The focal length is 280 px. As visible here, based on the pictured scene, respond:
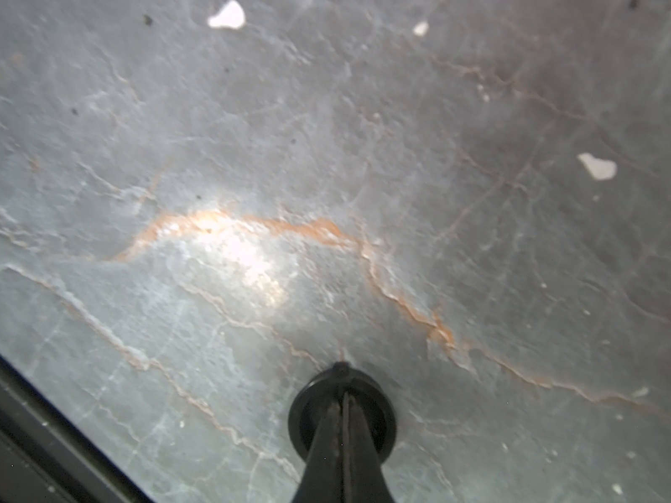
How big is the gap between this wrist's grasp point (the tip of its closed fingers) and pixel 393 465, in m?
0.029

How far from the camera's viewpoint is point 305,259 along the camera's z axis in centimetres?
9.2

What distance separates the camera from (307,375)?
9.8cm

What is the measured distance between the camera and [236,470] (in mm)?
105

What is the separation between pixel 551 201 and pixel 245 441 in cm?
12.7

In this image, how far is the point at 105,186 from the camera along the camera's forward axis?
93 mm

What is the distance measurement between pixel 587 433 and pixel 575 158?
0.281 ft

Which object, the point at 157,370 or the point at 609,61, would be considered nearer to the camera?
the point at 609,61

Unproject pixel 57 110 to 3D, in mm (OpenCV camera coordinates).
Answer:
(-88, -42, 90)

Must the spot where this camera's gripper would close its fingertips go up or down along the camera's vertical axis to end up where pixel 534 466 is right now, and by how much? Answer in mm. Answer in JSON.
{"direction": "down", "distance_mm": 20}

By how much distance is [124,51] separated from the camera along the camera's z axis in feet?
0.283

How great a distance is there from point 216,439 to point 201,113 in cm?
10.5

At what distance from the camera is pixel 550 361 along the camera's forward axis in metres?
0.092

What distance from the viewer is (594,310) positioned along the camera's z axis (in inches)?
3.48

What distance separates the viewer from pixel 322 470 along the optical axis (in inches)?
2.53

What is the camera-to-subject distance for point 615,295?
8.7 cm

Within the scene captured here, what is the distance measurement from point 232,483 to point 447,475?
3.11 inches

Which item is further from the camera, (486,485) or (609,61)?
(486,485)

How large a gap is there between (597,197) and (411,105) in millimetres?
62

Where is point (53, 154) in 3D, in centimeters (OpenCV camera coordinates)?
(-9.1, -2.9, 9.2)

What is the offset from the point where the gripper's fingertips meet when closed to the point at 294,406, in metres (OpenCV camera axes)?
(-0.016, -0.001, 0.002)

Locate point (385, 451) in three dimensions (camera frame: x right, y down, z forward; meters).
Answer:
(0.017, 0.065, 0.097)

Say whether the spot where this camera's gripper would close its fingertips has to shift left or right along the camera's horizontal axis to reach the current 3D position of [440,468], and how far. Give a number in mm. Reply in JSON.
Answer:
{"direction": "right", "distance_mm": 35}

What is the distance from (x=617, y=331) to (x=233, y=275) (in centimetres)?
12.6
